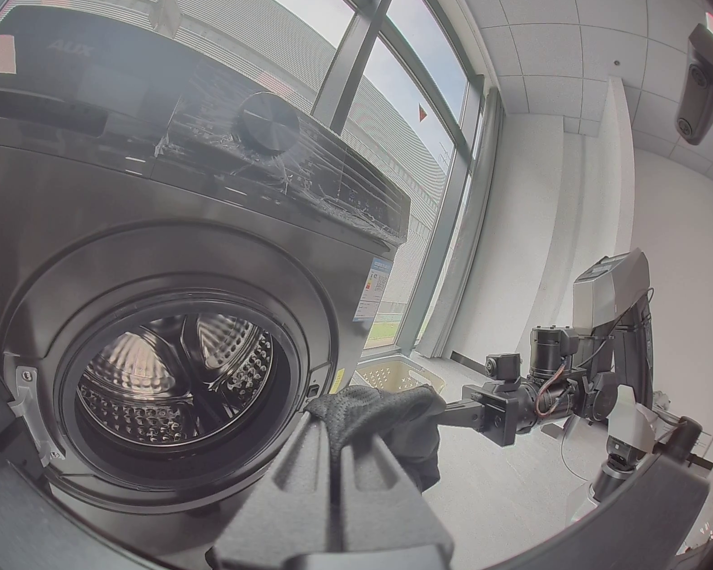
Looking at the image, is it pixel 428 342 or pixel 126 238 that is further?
pixel 428 342

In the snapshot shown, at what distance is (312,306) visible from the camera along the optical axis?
0.315 meters

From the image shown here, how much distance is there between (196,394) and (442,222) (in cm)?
211.3

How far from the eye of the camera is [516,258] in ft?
6.653

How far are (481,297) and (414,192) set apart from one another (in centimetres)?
127.1

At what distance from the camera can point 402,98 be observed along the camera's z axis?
4.038 feet

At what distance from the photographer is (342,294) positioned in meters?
0.347

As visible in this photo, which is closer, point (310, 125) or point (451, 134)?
point (310, 125)

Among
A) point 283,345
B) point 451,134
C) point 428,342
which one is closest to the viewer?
point 283,345

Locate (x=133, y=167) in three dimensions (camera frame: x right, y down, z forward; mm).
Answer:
(-163, -88, 114)

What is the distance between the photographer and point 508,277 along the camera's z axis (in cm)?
206.6

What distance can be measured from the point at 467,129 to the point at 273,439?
2.653m

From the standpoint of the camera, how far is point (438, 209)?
201.2cm

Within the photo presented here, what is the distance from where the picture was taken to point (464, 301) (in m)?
2.283

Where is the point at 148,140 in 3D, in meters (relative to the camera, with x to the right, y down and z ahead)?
(-0.151, -0.108, 0.113)

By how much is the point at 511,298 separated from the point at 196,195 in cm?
250.2

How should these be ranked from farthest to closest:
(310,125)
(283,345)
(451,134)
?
(451,134), (283,345), (310,125)

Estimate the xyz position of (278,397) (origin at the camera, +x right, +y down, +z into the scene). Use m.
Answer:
(-0.126, 0.190, 0.353)

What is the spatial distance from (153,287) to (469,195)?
2423 millimetres

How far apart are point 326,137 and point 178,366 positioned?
23.44 inches

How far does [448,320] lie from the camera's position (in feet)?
7.177

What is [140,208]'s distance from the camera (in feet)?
0.428
